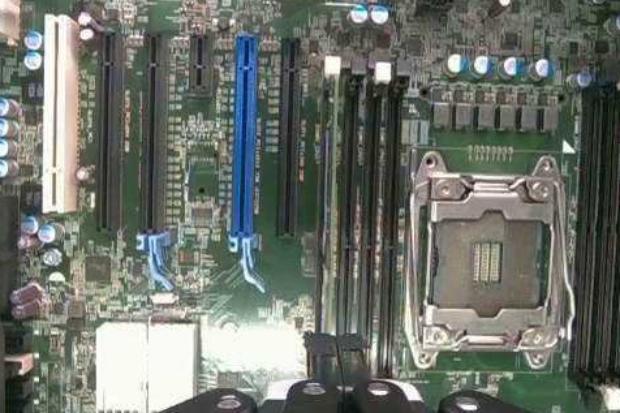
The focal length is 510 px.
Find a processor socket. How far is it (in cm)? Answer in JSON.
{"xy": [487, 285], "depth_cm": 24.4}
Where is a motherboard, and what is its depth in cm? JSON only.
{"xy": [334, 140], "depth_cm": 23.9}
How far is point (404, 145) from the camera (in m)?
0.243
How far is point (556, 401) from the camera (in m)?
0.251
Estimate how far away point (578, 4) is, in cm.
24.4
